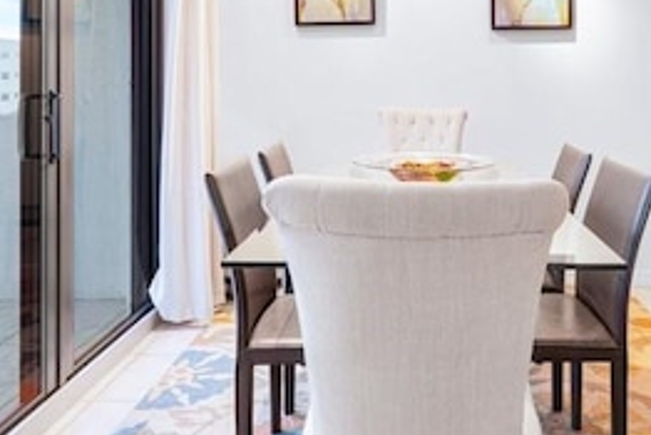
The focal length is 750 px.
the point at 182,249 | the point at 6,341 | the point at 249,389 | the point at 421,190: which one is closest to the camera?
the point at 421,190

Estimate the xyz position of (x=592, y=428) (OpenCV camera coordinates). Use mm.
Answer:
(945, 732, 2608)

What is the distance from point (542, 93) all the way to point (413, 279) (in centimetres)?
335

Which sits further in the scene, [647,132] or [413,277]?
[647,132]

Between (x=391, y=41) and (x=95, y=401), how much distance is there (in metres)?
2.49

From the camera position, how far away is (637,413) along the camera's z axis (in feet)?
8.95

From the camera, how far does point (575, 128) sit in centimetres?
428

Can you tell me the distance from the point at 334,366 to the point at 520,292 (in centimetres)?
36

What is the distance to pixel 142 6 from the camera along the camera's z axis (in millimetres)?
3860

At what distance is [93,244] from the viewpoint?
345 centimetres

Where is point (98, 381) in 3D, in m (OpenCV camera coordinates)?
(-0.90, 0.65, 3.27)

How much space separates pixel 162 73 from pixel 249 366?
87.3 inches

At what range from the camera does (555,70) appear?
13.9ft

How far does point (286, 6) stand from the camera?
438 centimetres

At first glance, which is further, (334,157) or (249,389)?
(334,157)

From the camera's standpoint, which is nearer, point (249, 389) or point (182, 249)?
point (249, 389)

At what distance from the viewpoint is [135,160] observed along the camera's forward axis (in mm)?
3924

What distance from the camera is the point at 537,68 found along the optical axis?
4.26 meters

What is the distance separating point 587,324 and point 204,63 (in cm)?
246

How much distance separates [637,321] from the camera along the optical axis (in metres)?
3.76

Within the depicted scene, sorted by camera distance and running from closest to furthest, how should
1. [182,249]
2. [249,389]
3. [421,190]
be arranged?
[421,190] < [249,389] < [182,249]

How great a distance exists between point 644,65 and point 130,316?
3161 millimetres

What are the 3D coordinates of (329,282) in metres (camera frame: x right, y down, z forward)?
(0.01, 0.11, 1.30)
